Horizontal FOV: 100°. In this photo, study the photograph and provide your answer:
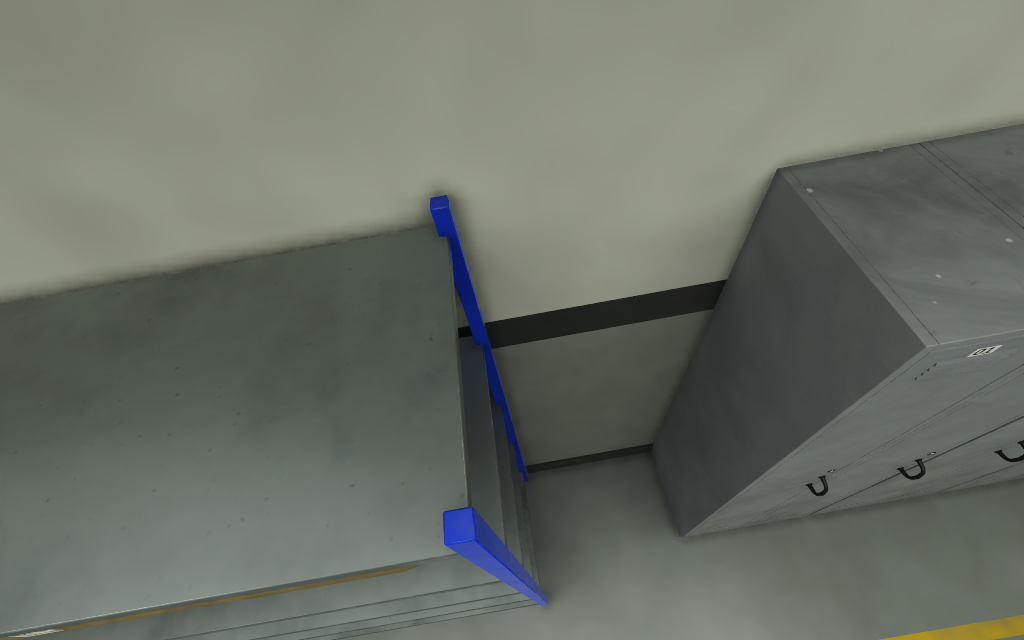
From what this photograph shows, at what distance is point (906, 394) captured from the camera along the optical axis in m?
0.808

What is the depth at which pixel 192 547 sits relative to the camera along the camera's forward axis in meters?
0.566

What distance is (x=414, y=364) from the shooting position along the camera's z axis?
0.691 m

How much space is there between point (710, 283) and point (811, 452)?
0.489m

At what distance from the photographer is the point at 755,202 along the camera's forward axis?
3.206 feet

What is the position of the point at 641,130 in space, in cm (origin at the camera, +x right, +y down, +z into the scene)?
(23.8, -34.8, 79.1)

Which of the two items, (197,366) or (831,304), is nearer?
(197,366)

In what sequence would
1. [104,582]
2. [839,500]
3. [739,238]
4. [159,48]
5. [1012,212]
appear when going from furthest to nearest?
[839,500] > [739,238] > [1012,212] > [159,48] > [104,582]

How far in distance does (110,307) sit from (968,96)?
1717mm

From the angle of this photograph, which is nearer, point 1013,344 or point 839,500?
point 1013,344

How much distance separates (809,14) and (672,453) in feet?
5.639

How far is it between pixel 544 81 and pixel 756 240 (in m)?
0.654

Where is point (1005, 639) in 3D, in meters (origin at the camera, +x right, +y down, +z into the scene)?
(2.028, 1.313, 1.769)

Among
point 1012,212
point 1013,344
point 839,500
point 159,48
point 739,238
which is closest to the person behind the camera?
point 159,48

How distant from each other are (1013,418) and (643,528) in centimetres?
146.3

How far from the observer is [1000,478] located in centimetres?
193.9

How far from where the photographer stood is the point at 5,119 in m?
0.632

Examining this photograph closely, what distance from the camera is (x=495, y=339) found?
4.197 feet

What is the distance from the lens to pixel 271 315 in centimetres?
78.5

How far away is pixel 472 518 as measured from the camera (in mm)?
482

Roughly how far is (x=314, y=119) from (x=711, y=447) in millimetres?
1520

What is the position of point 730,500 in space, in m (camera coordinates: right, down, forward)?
(0.733, 0.606, 1.445)

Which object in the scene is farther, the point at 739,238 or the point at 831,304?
the point at 739,238
